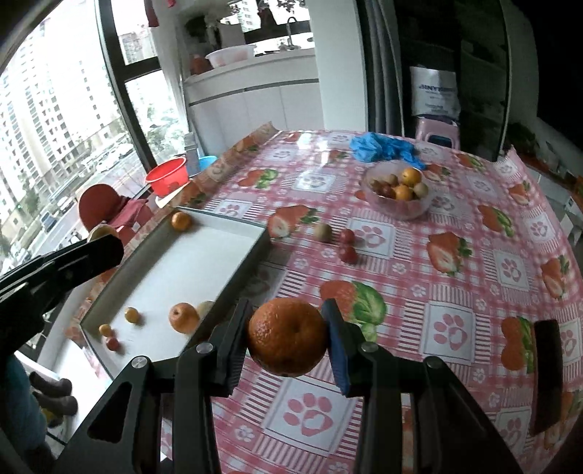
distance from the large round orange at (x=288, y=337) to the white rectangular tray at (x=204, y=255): 28.2 cm.
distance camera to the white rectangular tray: 33.7 cm.
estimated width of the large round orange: 3.5 cm.
